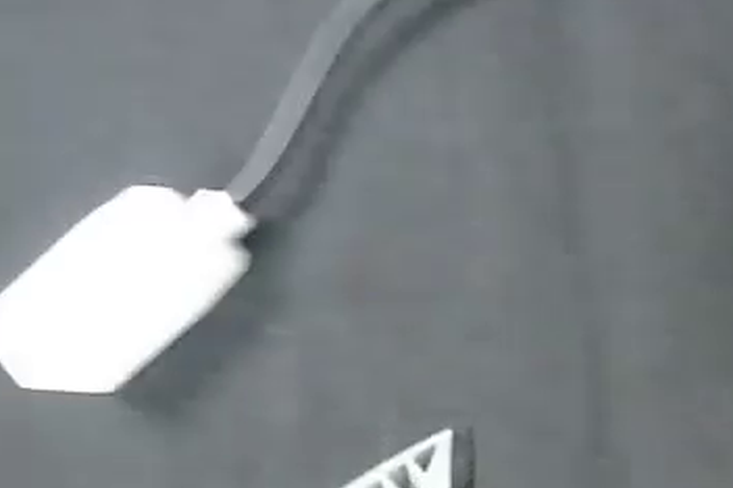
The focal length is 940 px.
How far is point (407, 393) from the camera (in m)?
0.204
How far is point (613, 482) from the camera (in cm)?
19.5
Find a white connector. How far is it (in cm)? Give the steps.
Pixel: (115, 293)
Edge pixels: (16, 380), (224, 194)
Size in pixels = √((224 − 16)² + (380 − 194)²) = 279 px
Real size ≈ 6.4 cm
Distance from the camera = focal length × real size / size in pixels = 940 × 6.4 / 279 = 21.6 cm
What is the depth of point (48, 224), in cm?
22.0
